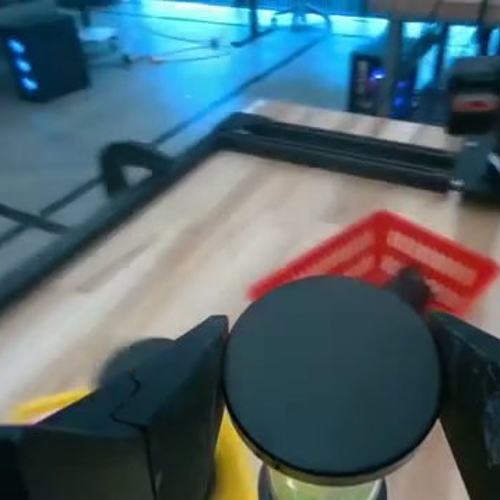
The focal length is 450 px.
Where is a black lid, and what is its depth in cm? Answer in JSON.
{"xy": [331, 365], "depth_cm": 9.1}
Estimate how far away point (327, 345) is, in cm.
9.3
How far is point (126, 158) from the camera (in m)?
0.531
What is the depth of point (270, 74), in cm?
359.5
